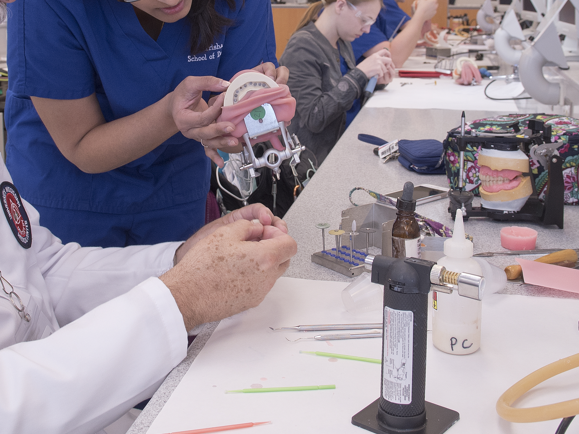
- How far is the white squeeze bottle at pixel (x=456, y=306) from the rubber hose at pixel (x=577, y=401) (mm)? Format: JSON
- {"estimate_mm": 186}
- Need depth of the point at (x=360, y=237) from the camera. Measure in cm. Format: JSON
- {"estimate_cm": 120.2}
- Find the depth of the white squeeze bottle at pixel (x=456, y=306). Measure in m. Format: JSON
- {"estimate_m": 0.924}
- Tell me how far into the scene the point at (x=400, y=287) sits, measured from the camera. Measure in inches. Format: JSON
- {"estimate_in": 30.2}
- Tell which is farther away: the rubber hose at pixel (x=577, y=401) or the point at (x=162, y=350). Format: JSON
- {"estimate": "point at (x=162, y=350)"}
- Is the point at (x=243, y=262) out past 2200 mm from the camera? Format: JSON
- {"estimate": false}
